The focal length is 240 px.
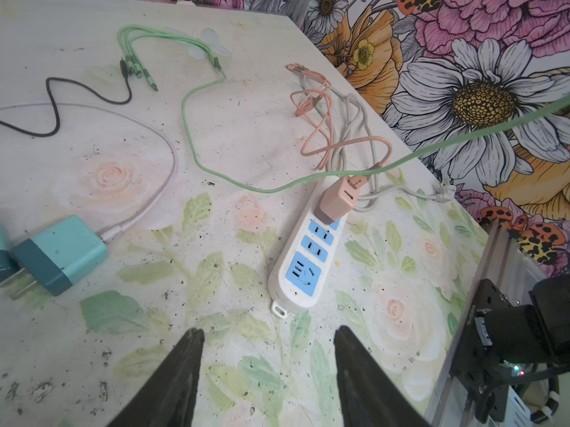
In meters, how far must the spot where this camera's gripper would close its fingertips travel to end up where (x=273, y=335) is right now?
0.16

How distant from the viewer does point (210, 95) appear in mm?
361

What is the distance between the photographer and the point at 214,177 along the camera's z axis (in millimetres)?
295

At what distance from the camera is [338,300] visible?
29.4 cm

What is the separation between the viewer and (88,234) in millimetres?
185

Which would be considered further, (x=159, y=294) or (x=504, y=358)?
(x=504, y=358)

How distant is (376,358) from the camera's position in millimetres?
281

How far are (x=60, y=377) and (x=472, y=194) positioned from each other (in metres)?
0.76

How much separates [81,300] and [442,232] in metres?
0.53

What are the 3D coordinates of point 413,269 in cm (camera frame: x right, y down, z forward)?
(19.1, 7.8, 37.8)

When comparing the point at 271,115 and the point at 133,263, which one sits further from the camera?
the point at 271,115

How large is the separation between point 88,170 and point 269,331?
0.780 ft

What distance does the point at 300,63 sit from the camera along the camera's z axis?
21.38 inches

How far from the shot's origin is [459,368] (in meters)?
0.32

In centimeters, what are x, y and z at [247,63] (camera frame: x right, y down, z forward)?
(-7.4, -27.1, 44.9)

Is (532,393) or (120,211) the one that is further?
(532,393)

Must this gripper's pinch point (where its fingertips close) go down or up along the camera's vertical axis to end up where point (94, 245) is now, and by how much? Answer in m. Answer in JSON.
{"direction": "up", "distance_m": 0.024}

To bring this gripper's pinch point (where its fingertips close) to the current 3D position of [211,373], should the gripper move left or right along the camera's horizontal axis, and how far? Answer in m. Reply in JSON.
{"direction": "left", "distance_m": 0.056}

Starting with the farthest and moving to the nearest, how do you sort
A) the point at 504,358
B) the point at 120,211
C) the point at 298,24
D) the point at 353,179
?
1. the point at 298,24
2. the point at 504,358
3. the point at 353,179
4. the point at 120,211

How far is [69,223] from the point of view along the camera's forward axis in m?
0.18

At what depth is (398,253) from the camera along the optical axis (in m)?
0.38

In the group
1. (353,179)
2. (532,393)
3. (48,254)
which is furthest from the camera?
(532,393)

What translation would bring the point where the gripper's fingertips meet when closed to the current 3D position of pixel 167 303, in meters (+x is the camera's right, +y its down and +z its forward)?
(-0.099, 0.027, 0.115)

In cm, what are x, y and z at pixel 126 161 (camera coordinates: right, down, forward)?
(-17.6, -5.4, 25.3)

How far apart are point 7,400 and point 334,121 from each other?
52.3 centimetres

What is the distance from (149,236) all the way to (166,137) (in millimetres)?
127

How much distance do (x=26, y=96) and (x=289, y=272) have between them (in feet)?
1.08
